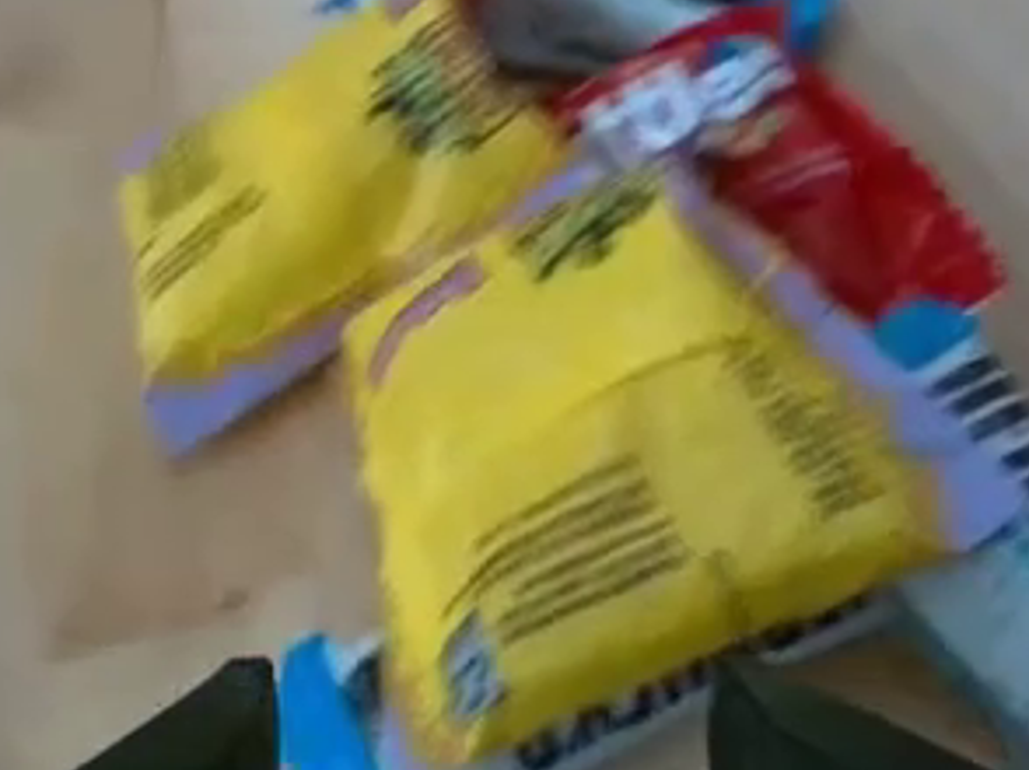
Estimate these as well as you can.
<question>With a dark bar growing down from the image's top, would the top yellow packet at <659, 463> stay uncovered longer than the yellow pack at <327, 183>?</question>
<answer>yes</answer>
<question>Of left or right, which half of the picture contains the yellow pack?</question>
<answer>left</answer>
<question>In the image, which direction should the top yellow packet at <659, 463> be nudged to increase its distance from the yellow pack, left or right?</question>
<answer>right</answer>
